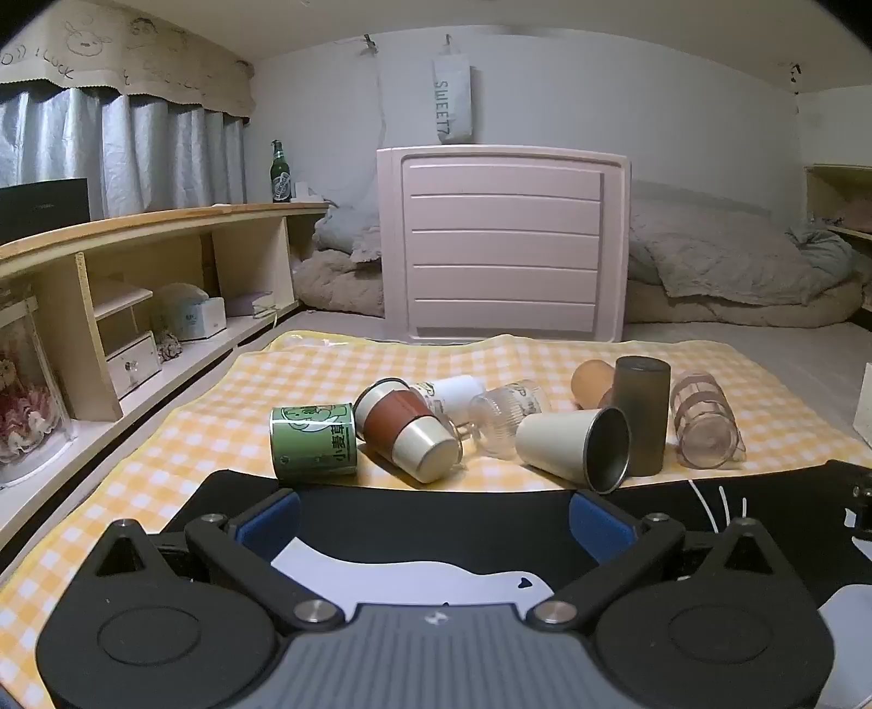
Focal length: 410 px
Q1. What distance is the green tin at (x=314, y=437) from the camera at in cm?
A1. 37 cm

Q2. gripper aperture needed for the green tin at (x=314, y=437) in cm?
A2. 8 cm

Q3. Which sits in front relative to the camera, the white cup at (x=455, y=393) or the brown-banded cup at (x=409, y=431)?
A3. The brown-banded cup

